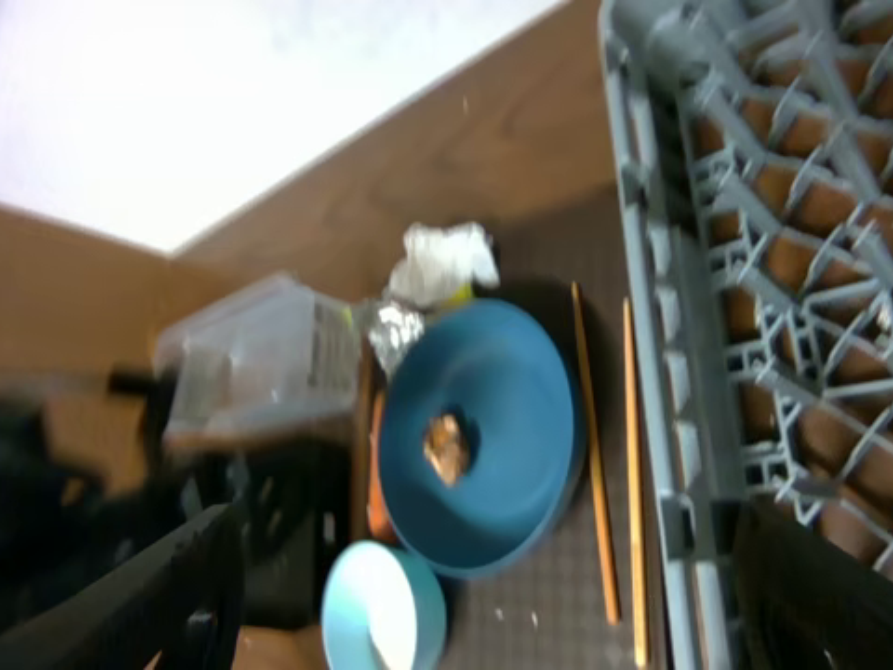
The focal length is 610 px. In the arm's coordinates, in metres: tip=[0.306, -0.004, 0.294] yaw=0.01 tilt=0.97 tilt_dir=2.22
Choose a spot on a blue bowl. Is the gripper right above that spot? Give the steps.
Blue bowl: pixel (482, 371)
Spot straight below the gripper: (870, 531)
Gap right in the picture ≈ -0.273 m
Gap up in the picture ≈ 0.124 m
Picture right, in the arm's axes = (cos(yaw), sin(yaw)) = (cos(0.01), sin(0.01)) = (1.000, 0.010)
Picture up, in the arm's axes = (-sin(yaw), cos(yaw)) = (-0.010, 1.000)
Move = gap right × picture right + gap up × picture up = -0.273 × (1.000, 0.010) + 0.124 × (-0.010, 1.000) = (-0.274, 0.121) m
Target = tip + move = (0.306, -0.004) + (-0.274, 0.121) = (0.032, 0.117) m
Distance to move = √((-0.274)² + 0.121²) = 0.300 m
Lined up (within 0.02 m)? 0.300 ≥ 0.02, so no
